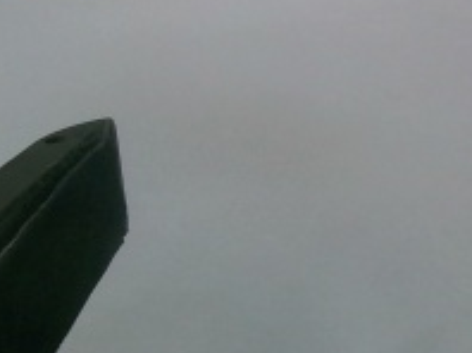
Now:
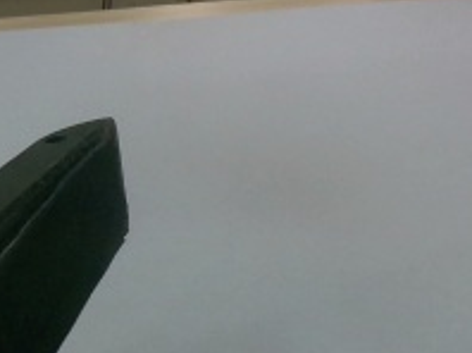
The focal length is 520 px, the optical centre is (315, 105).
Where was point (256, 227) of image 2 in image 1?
[225, 188]
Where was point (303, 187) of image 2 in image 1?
[276, 143]
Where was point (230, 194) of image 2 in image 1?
[196, 154]
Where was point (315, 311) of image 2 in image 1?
[290, 273]
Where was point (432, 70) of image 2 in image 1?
[410, 15]
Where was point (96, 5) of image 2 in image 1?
out of view
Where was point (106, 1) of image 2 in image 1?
out of view
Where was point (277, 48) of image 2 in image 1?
out of view
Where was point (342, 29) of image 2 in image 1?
out of view
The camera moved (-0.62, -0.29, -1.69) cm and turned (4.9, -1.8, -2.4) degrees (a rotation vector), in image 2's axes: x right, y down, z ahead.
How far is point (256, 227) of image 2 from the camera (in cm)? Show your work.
Same point in image 1: (225, 188)
Lens distortion: small
Corrected for the turn = (225, 188) rotated by (-4.9, 1.8, 2.4) degrees = (236, 230)
Parallax in x = 236 - 256 = -20 px
Pixels from centre = 236 - 315 = -79 px
Depth = (focal length × move right - pixels from centre × move ahead) / parallax = (520 × (-0.62) - (-79) × (-1.69)) / (-20) = (-322.4 - 133.51) / (-20) = -455.91 / (-20) = 22.8 cm
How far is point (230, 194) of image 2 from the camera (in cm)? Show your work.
Same point in image 1: (196, 154)
Lens distortion: small
Corrected for the turn = (196, 154) rotated by (-4.9, 1.8, 2.4) degrees = (209, 194)
Parallax in x = 209 - 230 = -21 px
Pixels from centre = 209 - 315 = -106 px
Depth = (focal length × move right - pixels from centre × move ahead) / parallax = (520 × (-0.62) - (-106) × (-1.69)) / (-21) = (-322.4 - 179.14) / (-21) = -501.54 / (-21) = 23.9 cm
